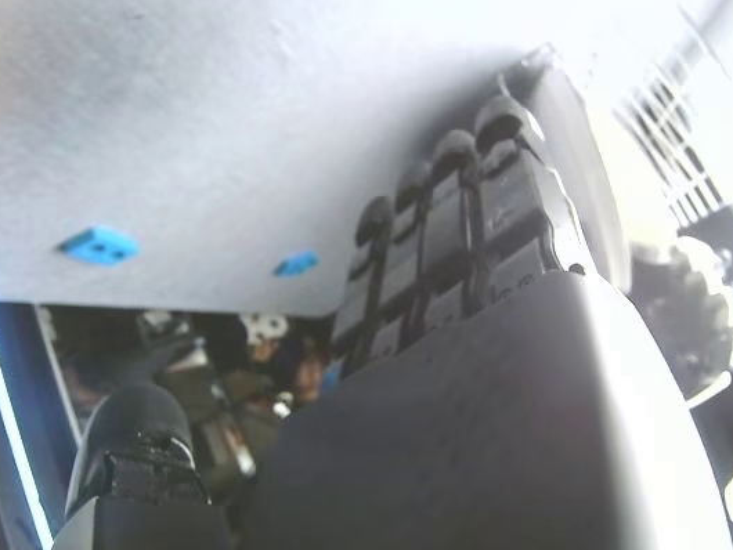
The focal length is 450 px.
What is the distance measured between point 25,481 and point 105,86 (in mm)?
462

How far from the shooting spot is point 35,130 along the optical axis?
0.20 metres

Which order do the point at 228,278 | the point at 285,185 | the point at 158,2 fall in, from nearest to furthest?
the point at 158,2, the point at 285,185, the point at 228,278

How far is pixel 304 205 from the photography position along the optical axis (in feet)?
1.31

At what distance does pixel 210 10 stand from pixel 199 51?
2.1cm

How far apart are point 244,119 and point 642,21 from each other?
321 mm

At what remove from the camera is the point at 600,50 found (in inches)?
14.52

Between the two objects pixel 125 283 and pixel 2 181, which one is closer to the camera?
pixel 2 181

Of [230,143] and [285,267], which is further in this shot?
[285,267]

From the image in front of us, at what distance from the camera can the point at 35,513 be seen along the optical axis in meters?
0.45

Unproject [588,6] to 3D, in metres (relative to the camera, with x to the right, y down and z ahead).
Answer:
(0.148, -0.180, 0.303)

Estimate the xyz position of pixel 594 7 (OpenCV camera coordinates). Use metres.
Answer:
(0.155, -0.182, 0.308)

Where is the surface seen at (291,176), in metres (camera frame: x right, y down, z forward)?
(-0.056, -0.073, 0.340)

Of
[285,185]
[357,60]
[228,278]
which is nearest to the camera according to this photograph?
[357,60]

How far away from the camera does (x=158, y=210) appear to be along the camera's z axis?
30.7 centimetres

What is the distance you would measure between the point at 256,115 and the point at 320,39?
57 millimetres

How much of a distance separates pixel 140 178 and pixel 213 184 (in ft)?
0.16

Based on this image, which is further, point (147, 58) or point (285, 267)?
point (285, 267)

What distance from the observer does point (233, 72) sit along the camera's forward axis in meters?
0.22

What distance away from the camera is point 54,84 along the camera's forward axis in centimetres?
18.6

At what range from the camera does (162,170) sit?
10.61 inches

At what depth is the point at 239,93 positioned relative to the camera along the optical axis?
0.24 m

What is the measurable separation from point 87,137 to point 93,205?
6.2cm
